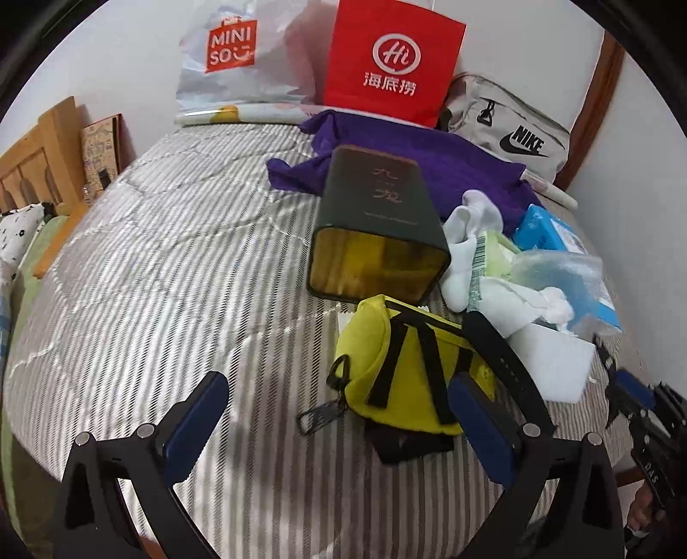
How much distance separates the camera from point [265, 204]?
~23.1 centimeters

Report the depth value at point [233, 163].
~27.2 centimeters

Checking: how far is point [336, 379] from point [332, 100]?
~48.3 centimeters

